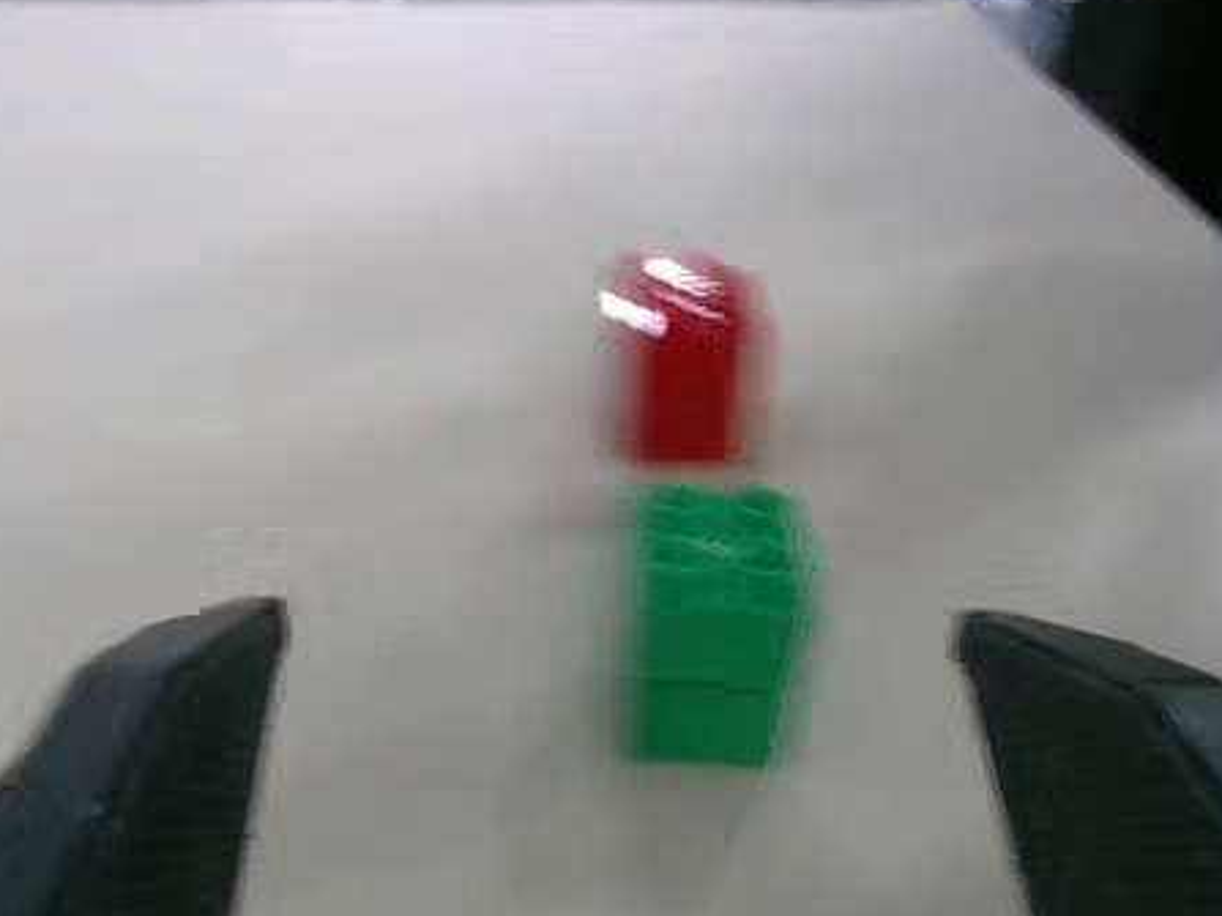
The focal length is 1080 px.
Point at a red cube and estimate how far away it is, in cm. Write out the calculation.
Position in the image: (679, 313)
Edge pixels: (682, 258), (682, 463)
Apparent size = 463 - 258 = 205 px
Actual size ≈ 4.8 cm
Depth = focal length · actual size / apparent size = 1080 · 4.8 / 205 = 25.3 cm
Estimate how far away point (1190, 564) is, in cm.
22.7
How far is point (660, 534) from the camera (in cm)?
17.9
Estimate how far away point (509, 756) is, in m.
0.19
